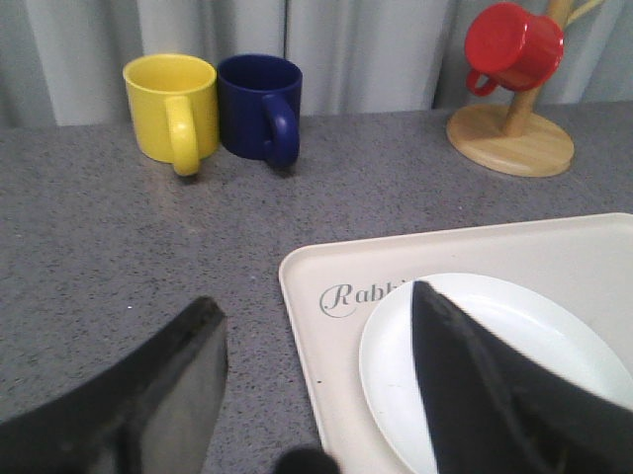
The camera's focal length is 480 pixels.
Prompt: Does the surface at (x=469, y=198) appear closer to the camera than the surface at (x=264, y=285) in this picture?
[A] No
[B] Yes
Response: A

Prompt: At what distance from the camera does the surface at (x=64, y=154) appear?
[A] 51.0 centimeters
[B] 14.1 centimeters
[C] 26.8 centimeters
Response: A

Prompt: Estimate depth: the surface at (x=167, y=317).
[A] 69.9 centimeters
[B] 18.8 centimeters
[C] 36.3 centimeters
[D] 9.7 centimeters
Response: C

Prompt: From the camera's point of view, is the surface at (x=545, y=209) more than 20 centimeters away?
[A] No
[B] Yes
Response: B

